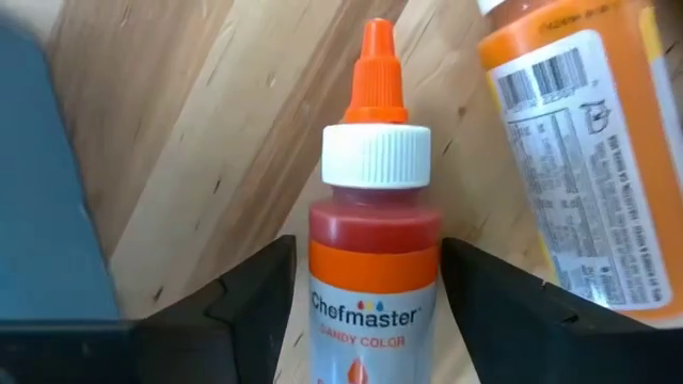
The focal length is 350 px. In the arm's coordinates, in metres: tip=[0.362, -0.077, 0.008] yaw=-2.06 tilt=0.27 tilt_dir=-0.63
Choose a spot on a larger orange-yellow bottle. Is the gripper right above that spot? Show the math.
Larger orange-yellow bottle: pixel (576, 149)
Where the gripper would land: (375, 255)
Offset right in the picture ≈ 0.041 m
Offset up in the picture ≈ 0.031 m
Picture right, in the arm's axes = (cos(yaw), sin(yaw)) = (cos(-2.06), sin(-2.06)) = (-0.470, -0.883)
Picture up, in the arm's axes = (-sin(yaw), cos(yaw)) = (0.883, -0.470)
Move = offset right × picture right + offset up × picture up = 0.041 × (-0.470, -0.883) + 0.031 × (0.883, -0.470) = (0.008, -0.051) m
Target = tip + move = (0.362, -0.077) + (0.008, -0.051) = (0.370, -0.128) m
Distance to move = √(0.008² + (-0.051)²) = 0.052 m
Lined up (within 0.02 m)? 0.052 ≥ 0.02, so no
